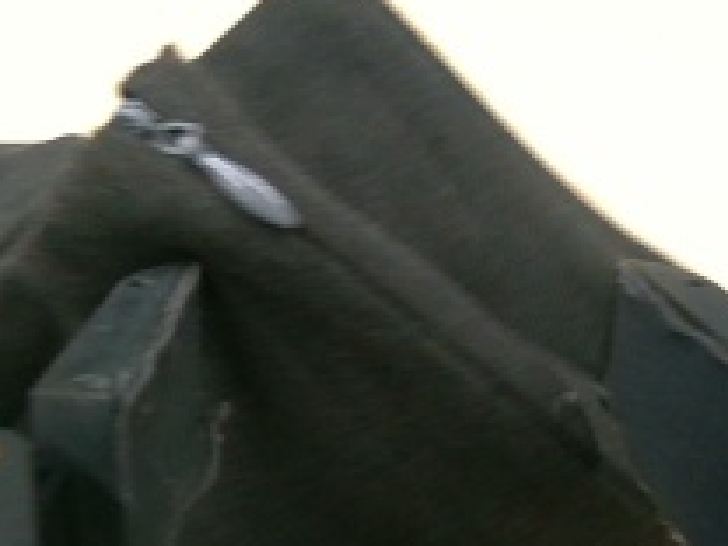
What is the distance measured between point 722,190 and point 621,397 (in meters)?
0.186

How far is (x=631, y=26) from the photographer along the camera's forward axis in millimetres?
304

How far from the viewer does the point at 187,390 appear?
0.081m

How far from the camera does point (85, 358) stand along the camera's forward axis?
70 mm

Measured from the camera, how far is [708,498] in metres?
0.075

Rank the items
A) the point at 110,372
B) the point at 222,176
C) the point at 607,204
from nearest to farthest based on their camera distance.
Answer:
1. the point at 110,372
2. the point at 222,176
3. the point at 607,204

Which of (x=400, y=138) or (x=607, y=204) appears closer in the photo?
(x=400, y=138)

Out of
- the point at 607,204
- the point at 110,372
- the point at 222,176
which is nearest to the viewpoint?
the point at 110,372

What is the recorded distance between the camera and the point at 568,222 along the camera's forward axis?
11.9cm

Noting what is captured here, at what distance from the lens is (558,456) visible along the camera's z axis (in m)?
0.113

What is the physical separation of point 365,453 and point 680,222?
165mm

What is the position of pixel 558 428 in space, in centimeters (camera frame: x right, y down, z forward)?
(2.7, 2.2, 10.9)

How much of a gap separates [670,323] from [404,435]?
47 mm

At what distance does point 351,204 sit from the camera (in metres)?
0.118

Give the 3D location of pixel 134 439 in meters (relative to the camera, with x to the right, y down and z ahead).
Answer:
(-0.020, 0.014, 0.065)

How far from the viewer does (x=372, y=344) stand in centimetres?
10.4

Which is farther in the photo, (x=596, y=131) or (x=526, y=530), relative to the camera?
(x=596, y=131)

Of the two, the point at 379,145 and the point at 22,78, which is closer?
the point at 379,145

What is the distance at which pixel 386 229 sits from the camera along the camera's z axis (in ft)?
0.385

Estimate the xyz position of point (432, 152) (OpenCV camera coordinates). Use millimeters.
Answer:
(11, -19, 122)

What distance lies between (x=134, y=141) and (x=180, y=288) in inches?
1.04

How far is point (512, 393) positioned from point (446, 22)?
0.771 ft

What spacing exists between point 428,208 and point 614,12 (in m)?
0.231
